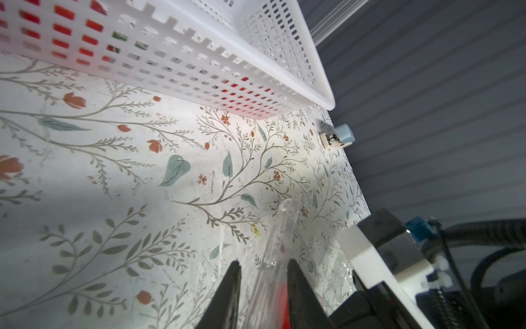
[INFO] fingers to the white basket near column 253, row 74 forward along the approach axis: 105 millimeters
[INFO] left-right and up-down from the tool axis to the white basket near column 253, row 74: 8 millimeters to the left / 81 millimeters up
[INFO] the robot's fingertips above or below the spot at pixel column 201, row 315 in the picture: above
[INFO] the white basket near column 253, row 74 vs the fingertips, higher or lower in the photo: higher
